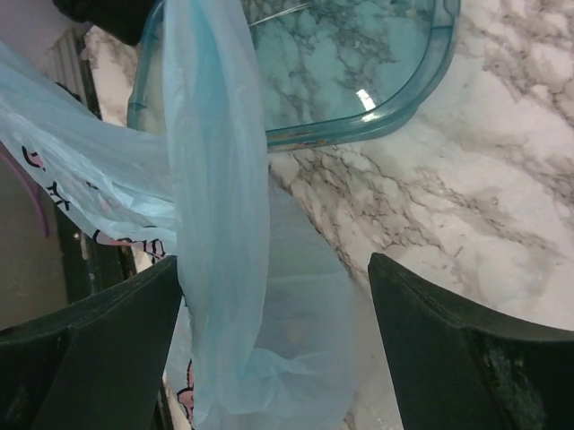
The range from the camera to the surface at [272, 64] is 0.45 meters.
The Euclidean distance from the surface at [508, 204] to the surface at [414, 347] measures 0.25 meters.
In this photo, of the surface at [508, 204] and the surface at [256, 264], the more distant one is the surface at [508, 204].
In this image, the depth of the surface at [204, 277] is roughly 0.14 meters.
